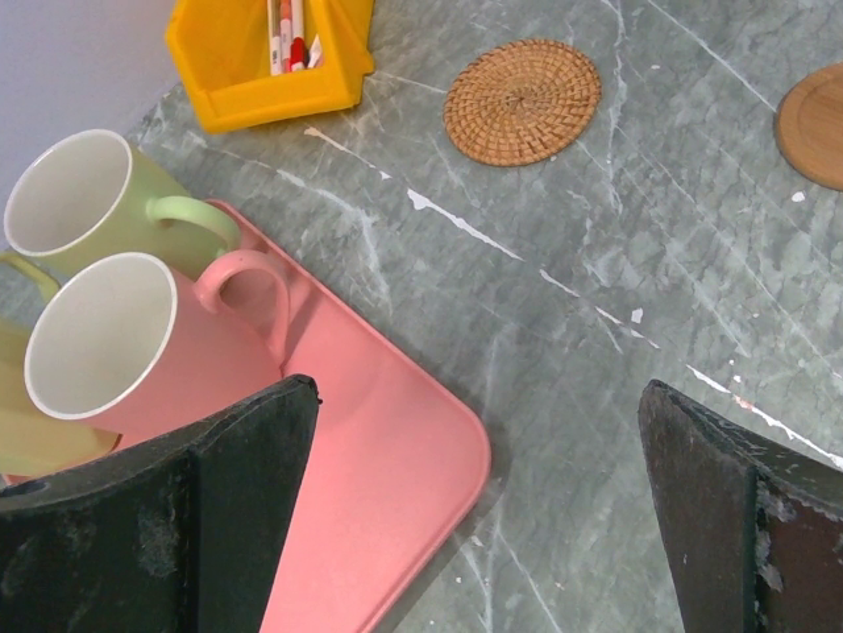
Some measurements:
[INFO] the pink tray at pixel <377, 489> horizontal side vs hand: Left
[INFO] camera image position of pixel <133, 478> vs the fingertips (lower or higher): Lower
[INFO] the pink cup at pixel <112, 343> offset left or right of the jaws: Left 20cm
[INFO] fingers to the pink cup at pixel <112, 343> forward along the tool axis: 9cm
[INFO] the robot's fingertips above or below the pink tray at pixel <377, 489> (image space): Above
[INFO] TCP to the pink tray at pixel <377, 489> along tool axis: 4cm
